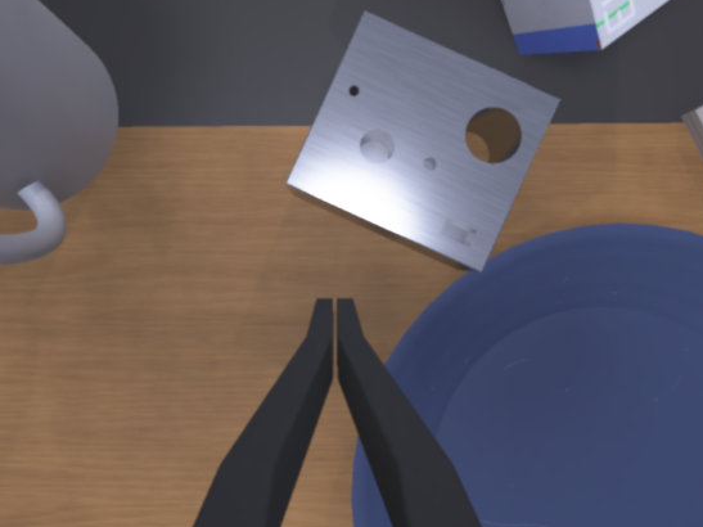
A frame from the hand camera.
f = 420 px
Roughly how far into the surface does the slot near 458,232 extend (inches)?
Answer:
0.4
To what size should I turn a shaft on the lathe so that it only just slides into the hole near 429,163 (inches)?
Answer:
0.2
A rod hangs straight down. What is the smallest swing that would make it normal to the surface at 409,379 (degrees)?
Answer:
24
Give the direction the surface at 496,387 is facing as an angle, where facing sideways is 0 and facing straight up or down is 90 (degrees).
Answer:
90
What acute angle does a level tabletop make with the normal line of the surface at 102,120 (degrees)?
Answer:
2
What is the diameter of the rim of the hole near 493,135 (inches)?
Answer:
0.9
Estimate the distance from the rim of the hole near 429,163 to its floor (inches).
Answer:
0.2
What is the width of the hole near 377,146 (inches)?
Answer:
0.5
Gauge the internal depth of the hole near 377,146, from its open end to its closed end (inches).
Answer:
0.7
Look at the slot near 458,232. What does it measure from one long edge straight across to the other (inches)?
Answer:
0.3
